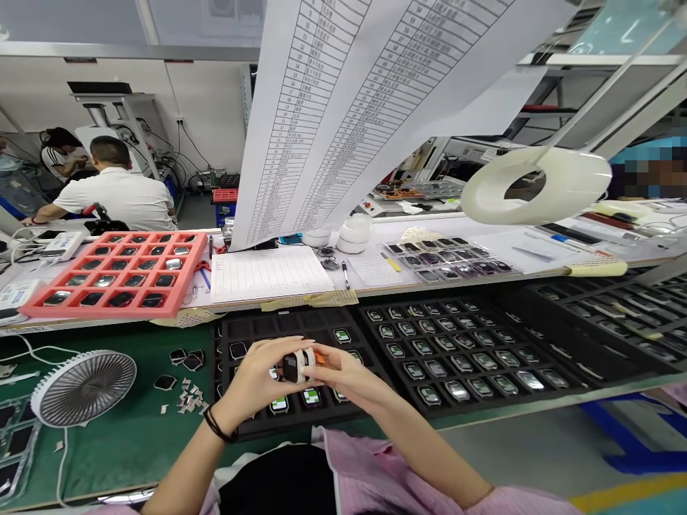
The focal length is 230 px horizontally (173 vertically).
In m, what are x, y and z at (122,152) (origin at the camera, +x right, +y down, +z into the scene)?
(-1.039, -0.682, 0.850)

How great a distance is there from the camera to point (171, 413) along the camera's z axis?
17.21 inches

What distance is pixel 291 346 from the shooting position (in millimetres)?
285

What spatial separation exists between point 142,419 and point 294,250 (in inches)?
26.31

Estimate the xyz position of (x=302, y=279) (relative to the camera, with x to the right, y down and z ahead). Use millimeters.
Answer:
(-104, 73, 578)

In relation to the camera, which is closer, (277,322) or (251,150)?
(251,150)

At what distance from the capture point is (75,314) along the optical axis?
13.07 inches

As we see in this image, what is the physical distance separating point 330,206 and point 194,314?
1.479ft

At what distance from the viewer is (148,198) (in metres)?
0.97

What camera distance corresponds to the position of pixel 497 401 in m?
0.68

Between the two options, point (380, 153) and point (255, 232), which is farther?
point (380, 153)

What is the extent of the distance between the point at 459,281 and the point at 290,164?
2.082ft

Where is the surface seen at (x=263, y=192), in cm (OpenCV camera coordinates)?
(-7.8, -8.6, 21.7)

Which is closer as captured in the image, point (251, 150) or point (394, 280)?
point (251, 150)

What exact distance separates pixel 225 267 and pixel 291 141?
47.9cm

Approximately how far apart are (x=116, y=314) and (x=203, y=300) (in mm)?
178

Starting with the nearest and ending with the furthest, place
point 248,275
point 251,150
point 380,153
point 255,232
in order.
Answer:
point 251,150 < point 255,232 < point 380,153 < point 248,275

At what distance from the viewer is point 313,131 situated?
0.703 ft

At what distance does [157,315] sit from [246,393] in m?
0.30

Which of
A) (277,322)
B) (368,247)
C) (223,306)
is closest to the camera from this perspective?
(223,306)

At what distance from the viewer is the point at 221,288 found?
49.7 centimetres

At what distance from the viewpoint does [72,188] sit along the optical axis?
2.480 ft

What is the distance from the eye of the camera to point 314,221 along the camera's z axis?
0.35 metres
